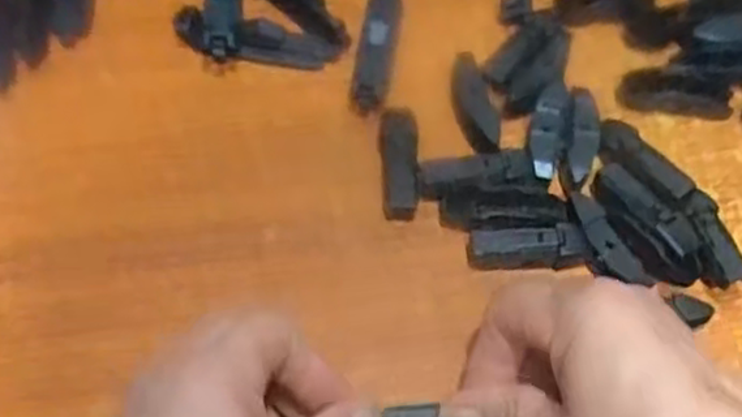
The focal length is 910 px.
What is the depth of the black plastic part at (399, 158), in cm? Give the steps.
Opposite edges: (397, 108), (400, 220)
True size ≈ 4.9 cm
Size in pixels = √((400 - 397)² + (220 - 108)²) = 112 px
Depth = focal length × true size / size in pixels = 910 × 4.9 / 112 = 39.8 cm
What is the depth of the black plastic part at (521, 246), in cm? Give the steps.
Opposite edges: (467, 253), (586, 244)
True size ≈ 5.1 cm
Size in pixels = √((586 - 467)² + (253 - 244)²) = 119 px
Depth = focal length × true size / size in pixels = 910 × 5.1 / 119 = 39.0 cm
